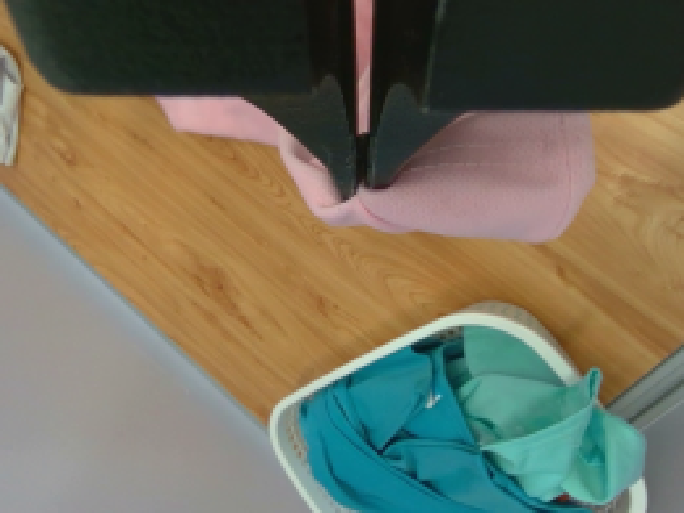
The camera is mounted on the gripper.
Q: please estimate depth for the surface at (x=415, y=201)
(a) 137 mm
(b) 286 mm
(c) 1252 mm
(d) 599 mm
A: a
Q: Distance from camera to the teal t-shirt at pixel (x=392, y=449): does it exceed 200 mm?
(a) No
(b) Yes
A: b
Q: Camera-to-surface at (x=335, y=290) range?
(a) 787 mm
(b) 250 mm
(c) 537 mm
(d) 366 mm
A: c
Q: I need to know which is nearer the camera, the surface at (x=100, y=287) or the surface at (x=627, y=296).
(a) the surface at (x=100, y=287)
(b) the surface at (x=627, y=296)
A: b
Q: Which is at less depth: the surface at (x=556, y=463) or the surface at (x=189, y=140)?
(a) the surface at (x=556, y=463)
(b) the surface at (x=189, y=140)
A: a
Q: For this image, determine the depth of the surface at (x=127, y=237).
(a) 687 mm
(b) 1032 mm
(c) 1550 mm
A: a
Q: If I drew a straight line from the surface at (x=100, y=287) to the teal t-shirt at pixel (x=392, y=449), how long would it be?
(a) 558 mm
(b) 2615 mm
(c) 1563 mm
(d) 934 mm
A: a
